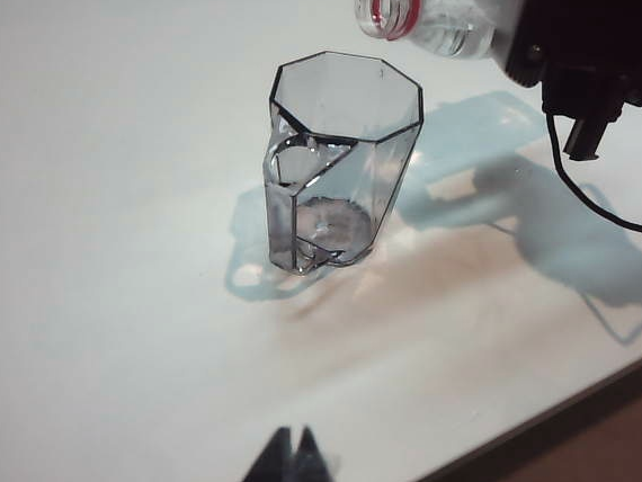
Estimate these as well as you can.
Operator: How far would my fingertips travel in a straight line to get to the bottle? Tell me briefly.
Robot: About 257 mm straight-line.
